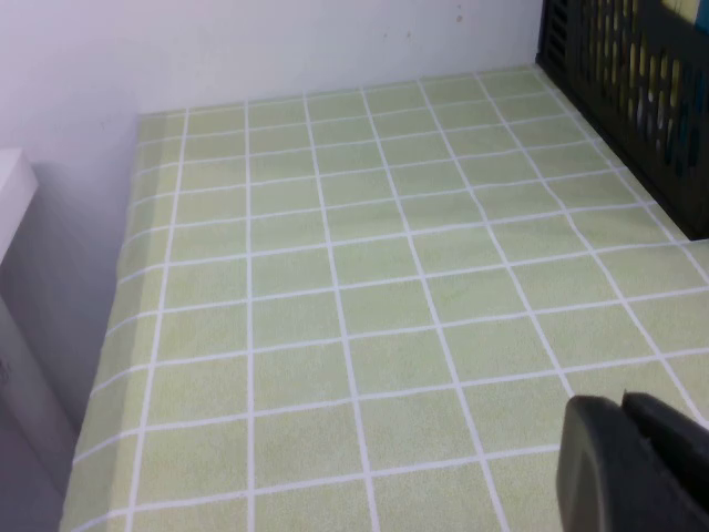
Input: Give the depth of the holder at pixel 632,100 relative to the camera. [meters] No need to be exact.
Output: 0.43 meters
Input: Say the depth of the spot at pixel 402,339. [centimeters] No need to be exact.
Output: 34 centimeters
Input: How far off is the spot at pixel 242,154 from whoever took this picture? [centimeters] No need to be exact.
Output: 49 centimeters
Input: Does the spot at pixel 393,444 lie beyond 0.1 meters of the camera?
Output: yes
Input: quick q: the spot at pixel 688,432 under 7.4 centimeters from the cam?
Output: no
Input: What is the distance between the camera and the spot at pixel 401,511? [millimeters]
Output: 270 millimeters
